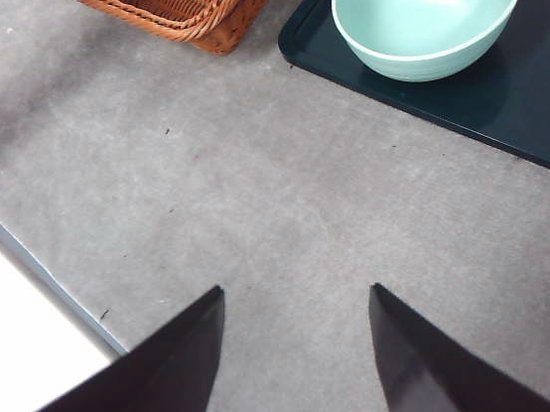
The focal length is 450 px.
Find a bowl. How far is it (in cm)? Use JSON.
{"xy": [426, 15], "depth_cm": 34.7}
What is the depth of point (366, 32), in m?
0.334
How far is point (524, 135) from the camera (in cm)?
29.2
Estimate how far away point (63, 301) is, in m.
0.361
